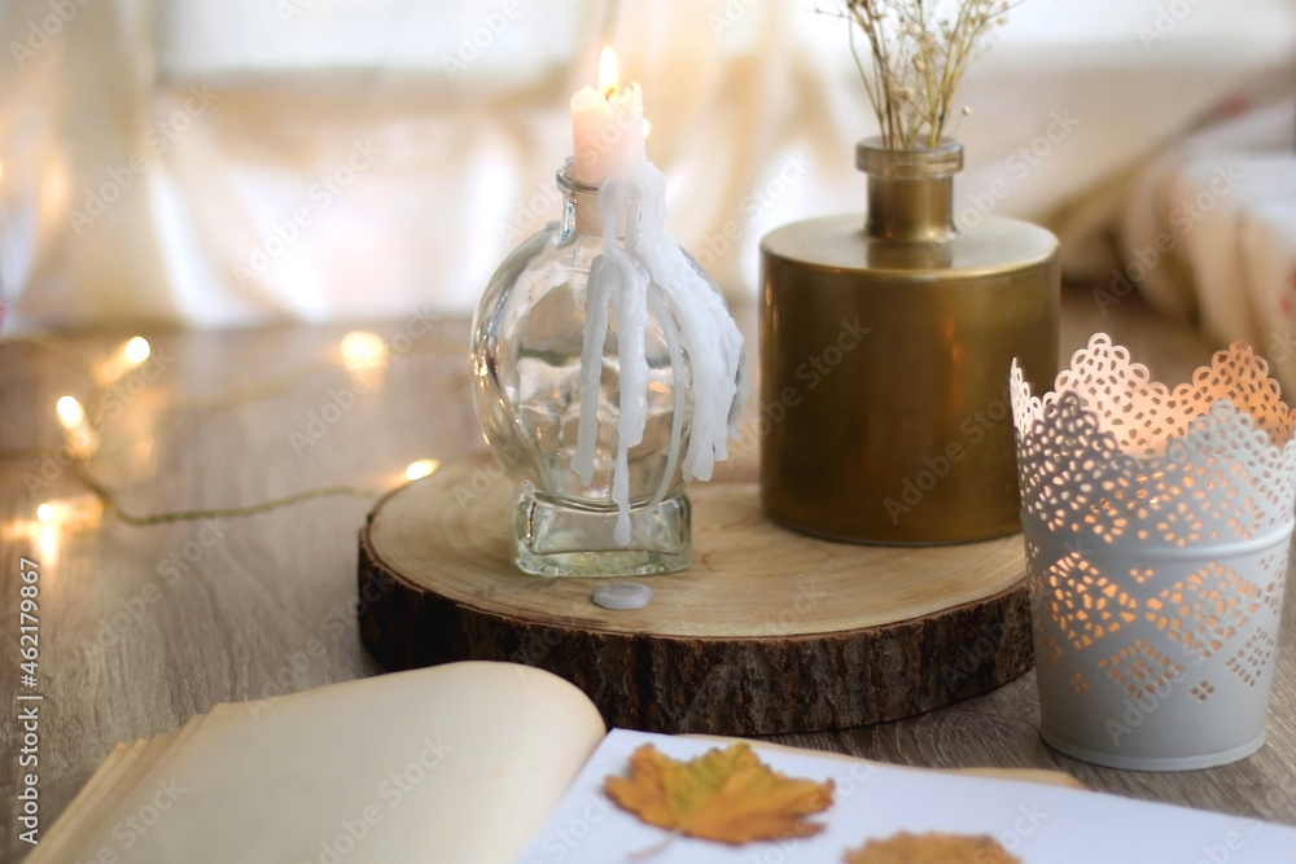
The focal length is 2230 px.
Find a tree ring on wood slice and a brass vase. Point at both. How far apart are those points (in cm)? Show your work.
Tree ring on wood slice: at (701, 615), depth ≈ 66.3 cm
Brass vase: at (901, 360), depth ≈ 69.6 cm
Difference in the image plane ≈ 10.0 cm
Depth difference = 69.6 - 66.3 = 3.3 cm
Distance = √(difference in the image plane² + depth difference²) = √(10.0² + 3.3²) = 10.5 cm
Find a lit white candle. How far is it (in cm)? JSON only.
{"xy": [642, 293], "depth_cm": 65.8}
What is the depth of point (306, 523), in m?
0.852
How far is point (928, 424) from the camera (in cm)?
70.1
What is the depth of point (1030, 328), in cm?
70.9
